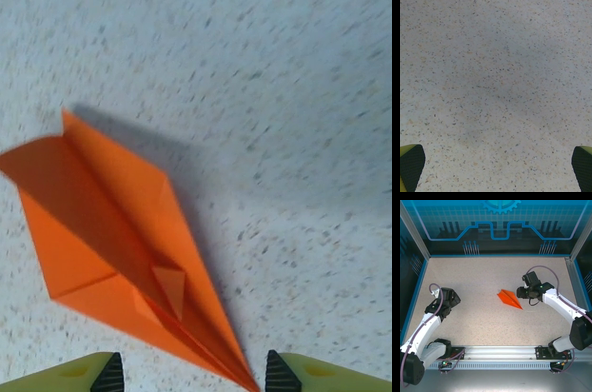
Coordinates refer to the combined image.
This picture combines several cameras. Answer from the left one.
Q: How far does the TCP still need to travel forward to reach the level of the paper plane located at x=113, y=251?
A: 10.7 centimetres
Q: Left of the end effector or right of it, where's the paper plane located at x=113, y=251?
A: left
